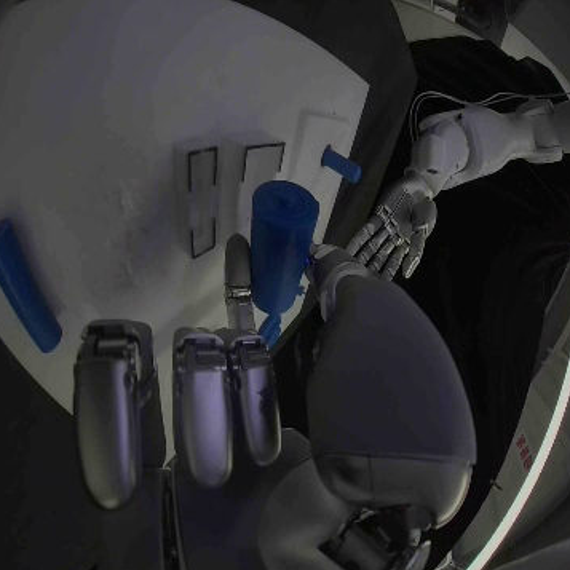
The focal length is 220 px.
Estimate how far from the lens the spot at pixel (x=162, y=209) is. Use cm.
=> 10.8 cm
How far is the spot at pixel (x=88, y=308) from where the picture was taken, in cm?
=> 8.8 cm
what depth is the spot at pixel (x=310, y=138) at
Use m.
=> 0.188 m
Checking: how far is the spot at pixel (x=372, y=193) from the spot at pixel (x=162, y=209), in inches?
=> 24.6 in
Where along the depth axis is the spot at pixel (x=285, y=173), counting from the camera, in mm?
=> 187 mm
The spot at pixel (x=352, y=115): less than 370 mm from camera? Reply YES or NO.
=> YES
